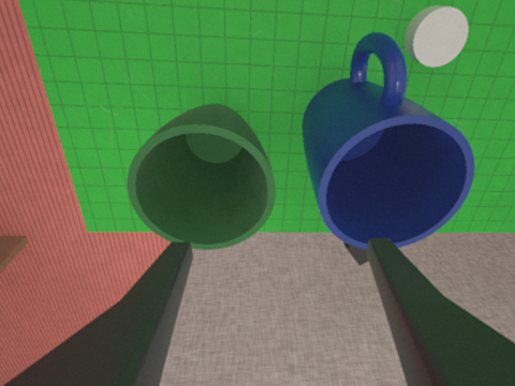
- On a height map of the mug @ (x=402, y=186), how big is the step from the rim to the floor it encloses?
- approximately 9.1 centimetres
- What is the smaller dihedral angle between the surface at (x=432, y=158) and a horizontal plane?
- approximately 88 degrees
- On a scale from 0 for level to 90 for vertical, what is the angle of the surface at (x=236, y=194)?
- approximately 80 degrees
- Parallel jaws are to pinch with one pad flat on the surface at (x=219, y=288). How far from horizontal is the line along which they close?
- approximately 0 degrees
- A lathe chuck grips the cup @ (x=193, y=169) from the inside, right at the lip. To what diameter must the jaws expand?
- approximately 6.6 centimetres
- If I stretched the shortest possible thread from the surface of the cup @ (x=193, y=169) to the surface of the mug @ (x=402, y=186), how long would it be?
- approximately 2.0 centimetres
